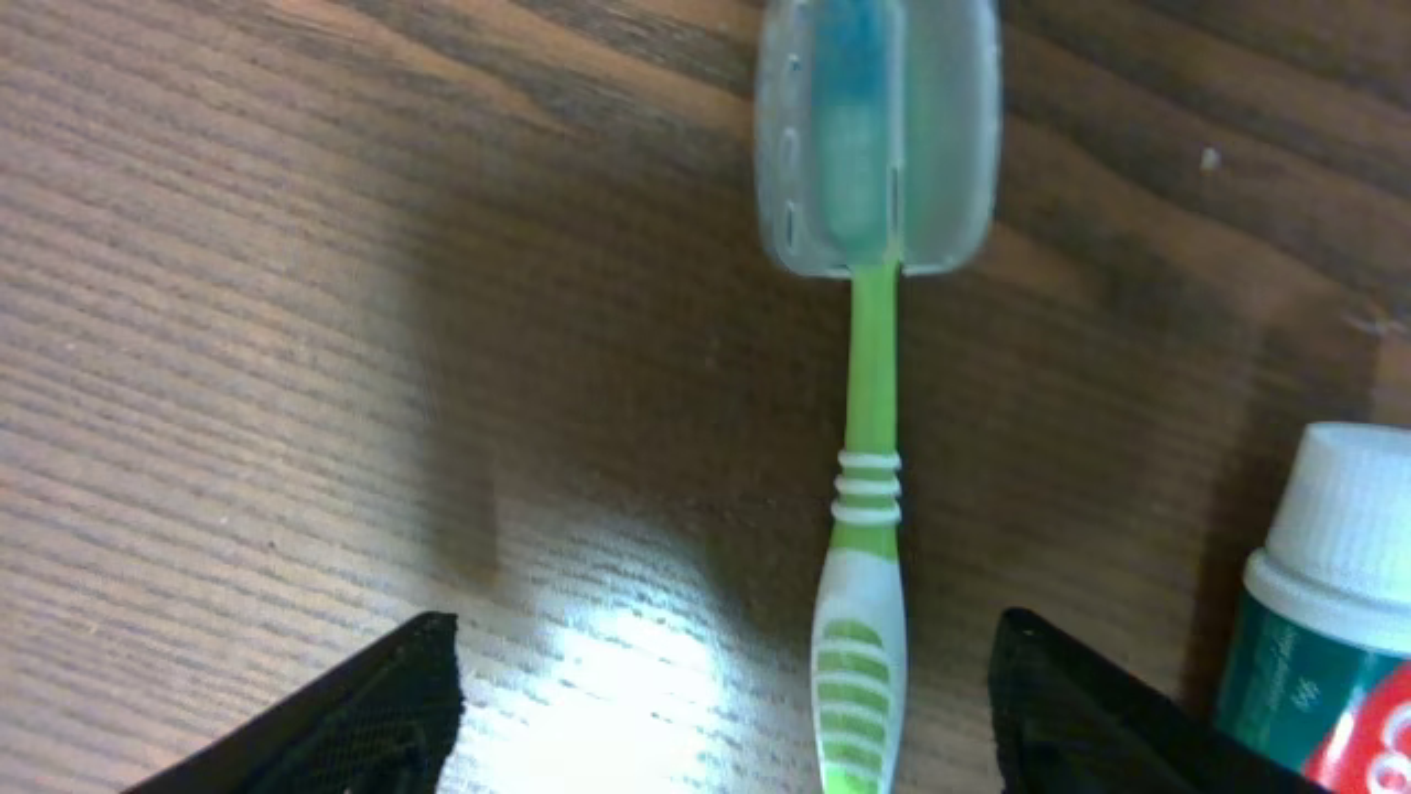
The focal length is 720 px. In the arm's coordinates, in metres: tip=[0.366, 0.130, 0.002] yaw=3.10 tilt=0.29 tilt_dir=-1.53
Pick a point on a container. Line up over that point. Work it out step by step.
Container: pixel (1315, 691)
Going straight down, the gripper lands at: (705, 611)
Gap right in the image: about 0.076 m
Gap up in the image: about -0.001 m
Image right, in the arm's axes = (cos(yaw), sin(yaw)) = (cos(3.10), sin(3.10)) = (-0.999, 0.042)
Image up, in the arm's axes = (-sin(yaw), cos(yaw)) = (-0.042, -0.999)
Move = gap right * image right + gap up * image up = 0.076 * (-0.999, 0.042) + (-0.001) * (-0.042, -0.999) = (-0.076, 0.004) m
Target = tip + move = (0.366, 0.130) + (-0.076, 0.004) = (0.290, 0.134) m
Length of the move = sqrt((-0.076)^2 + 0.004^2) = 0.076 m
Lined up already (within 0.02 m)? 0.076 >= 0.02, so no
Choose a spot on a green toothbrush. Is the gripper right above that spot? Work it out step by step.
Green toothbrush: pixel (878, 67)
Going straight down, the gripper lands at: (705, 611)
Gap right in the image: about 0.020 m
Gap up in the image: about 0.074 m
Image right, in the arm's axes = (cos(yaw), sin(yaw)) = (cos(3.10), sin(3.10)) = (-0.999, 0.042)
Image up, in the arm's axes = (-sin(yaw), cos(yaw)) = (-0.042, -0.999)
Move = gap right * image right + gap up * image up = 0.020 * (-0.999, 0.042) + 0.074 * (-0.042, -0.999) = (-0.023, -0.073) m
Target = tip + move = (0.366, 0.130) + (-0.023, -0.073) = (0.343, 0.057) m
Length of the move = sqrt((-0.023)^2 + (-0.073)^2) = 0.077 m
Lined up (within 0.02 m)? 0.077 >= 0.02, so no
